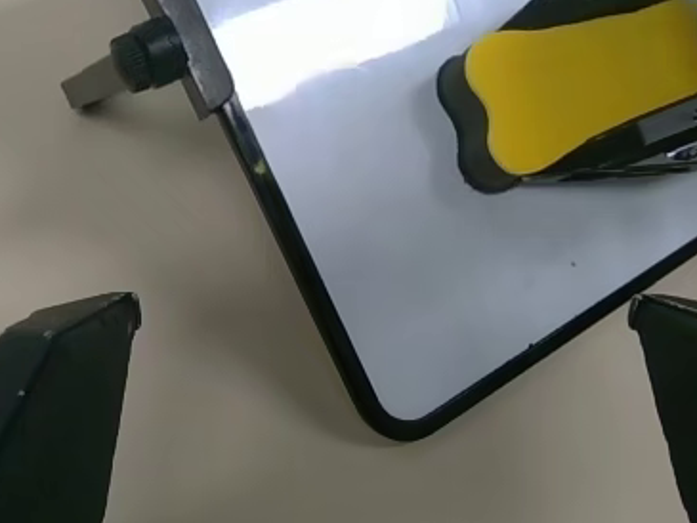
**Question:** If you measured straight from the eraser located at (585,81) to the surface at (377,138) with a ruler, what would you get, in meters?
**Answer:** 0.05 metres

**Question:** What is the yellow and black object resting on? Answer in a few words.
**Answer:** A white board

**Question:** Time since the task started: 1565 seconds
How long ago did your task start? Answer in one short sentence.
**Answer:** The task started 1565 seconds ago.

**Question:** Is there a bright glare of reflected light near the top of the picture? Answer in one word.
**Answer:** Yes

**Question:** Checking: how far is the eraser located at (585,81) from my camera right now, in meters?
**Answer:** 0.17 metres

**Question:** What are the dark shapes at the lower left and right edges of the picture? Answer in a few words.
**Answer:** Your gripper's fingers

